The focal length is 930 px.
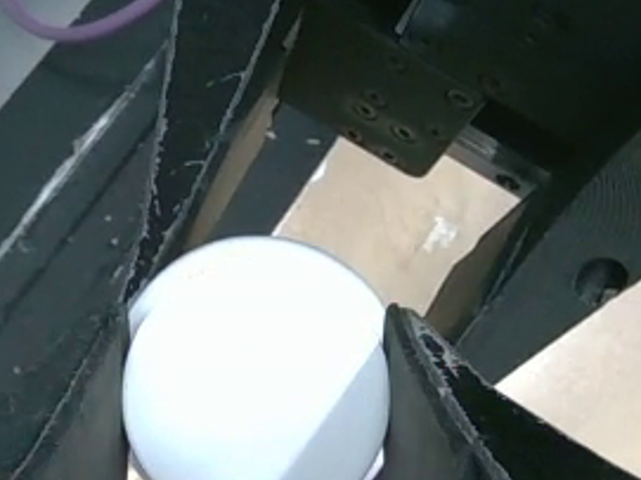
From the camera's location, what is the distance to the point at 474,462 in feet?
0.284

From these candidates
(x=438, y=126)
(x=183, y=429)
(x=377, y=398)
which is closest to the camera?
(x=377, y=398)

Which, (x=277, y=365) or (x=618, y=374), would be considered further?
(x=618, y=374)

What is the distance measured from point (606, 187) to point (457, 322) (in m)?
0.039

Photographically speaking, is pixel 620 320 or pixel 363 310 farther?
pixel 620 320

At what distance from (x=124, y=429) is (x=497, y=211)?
0.401 m

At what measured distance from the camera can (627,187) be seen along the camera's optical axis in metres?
0.146

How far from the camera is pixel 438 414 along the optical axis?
9.9 cm

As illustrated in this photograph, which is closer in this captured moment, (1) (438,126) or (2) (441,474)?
(2) (441,474)

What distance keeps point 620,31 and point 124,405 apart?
94mm

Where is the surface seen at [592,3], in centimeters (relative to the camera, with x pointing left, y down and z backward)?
(-4.1, -3.6, -14.1)

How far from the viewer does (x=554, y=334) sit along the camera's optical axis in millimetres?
166

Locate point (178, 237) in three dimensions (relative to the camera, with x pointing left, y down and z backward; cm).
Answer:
(2.7, 0.0, -17.7)

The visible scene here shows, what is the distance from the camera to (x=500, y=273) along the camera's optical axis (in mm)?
168

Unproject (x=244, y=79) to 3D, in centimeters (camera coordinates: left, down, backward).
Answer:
(1.3, -2.8, -16.0)

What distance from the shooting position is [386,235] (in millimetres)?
470

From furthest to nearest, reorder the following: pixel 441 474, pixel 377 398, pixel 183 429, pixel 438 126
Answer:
pixel 438 126 > pixel 183 429 > pixel 377 398 > pixel 441 474

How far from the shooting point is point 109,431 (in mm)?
93

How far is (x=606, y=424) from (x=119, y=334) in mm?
371

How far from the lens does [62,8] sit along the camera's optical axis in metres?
0.481

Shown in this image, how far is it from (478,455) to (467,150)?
0.130 m

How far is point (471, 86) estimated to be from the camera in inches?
6.91

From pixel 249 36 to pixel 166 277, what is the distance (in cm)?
4.5
